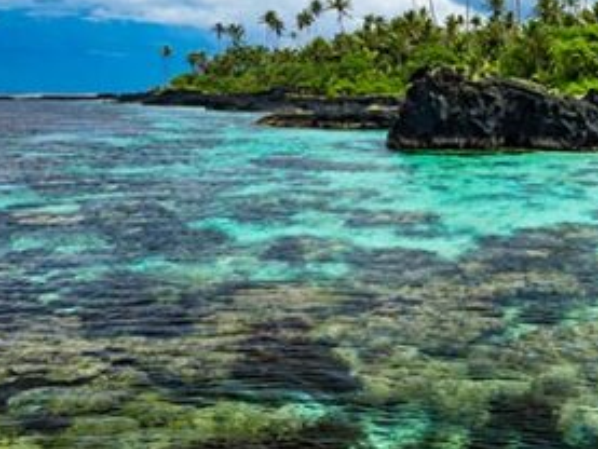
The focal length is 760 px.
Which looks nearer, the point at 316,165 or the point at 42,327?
the point at 42,327

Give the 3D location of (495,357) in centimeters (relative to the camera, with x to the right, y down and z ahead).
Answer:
(296, 201, 1113)

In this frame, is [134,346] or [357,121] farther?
[357,121]

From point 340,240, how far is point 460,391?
11.3 meters

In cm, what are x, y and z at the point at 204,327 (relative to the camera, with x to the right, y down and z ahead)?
(-145, 171, 1358)

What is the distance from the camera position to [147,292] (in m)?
16.2

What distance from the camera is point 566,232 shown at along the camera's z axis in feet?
68.2

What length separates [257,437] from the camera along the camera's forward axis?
9.05 meters

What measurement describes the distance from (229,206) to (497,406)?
19.6 m

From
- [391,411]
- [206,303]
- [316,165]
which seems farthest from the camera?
[316,165]

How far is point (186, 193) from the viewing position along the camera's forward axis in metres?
31.9

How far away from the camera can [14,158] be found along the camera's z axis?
49.7 metres

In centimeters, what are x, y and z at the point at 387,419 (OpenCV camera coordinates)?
(111, 237, 929)

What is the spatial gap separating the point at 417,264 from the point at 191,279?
499 cm

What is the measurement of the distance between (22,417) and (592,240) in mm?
14479

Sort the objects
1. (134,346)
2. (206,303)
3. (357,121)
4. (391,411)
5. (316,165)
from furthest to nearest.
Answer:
1. (357,121)
2. (316,165)
3. (206,303)
4. (134,346)
5. (391,411)

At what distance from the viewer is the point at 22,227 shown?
80.2 ft

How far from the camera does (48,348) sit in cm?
1279

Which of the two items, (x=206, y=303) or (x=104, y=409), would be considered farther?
(x=206, y=303)

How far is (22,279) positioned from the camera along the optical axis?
17.6 m

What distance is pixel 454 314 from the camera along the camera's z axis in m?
13.5

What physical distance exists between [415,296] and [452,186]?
1733 centimetres

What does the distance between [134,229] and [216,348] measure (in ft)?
38.9
